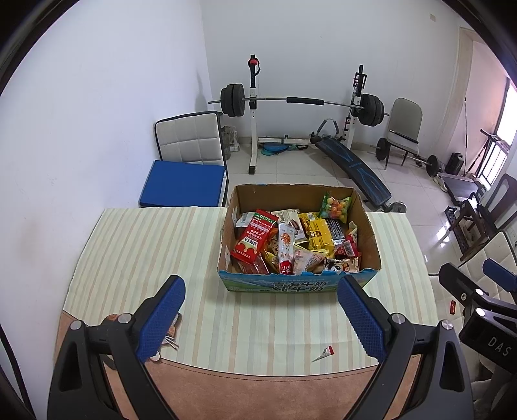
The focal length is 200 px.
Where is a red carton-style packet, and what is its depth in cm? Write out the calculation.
Pixel: (255, 235)
Edges: (240, 260), (269, 213)
Span in the image = √((269 − 240)² + (260 − 213)²) = 55 px
True span ≈ 13.8 cm
Depth = focal length × true span ÷ span in the image = 200 × 13.8 ÷ 55 = 50.2 cm
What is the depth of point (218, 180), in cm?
103.5
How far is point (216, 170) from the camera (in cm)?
106.4
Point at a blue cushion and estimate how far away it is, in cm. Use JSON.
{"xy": [173, 184], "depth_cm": 97.2}
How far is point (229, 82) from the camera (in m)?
1.706
